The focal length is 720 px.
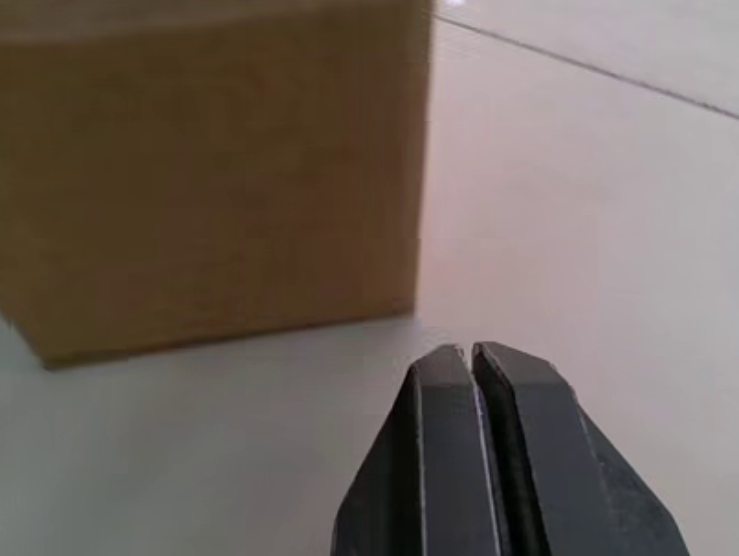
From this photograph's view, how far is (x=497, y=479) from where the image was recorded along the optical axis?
0.065 meters

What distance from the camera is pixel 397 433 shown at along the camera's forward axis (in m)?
0.072

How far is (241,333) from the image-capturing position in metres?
0.134

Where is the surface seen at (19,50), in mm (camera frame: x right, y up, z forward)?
(-42, 27, 86)

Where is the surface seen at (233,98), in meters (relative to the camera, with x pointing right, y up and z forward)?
(-0.018, 0.023, 0.095)

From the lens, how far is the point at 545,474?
6.4cm

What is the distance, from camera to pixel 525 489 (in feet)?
0.207

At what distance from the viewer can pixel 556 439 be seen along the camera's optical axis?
69 mm

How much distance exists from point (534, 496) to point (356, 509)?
1.7 cm

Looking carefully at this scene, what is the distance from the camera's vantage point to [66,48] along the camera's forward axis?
0.086 metres

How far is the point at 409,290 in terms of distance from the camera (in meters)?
0.131

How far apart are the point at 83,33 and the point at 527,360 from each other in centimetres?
6.5

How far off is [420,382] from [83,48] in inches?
2.20

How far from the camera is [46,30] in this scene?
0.086m

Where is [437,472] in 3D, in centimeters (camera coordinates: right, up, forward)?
(0.6, -1.8, 6.4)
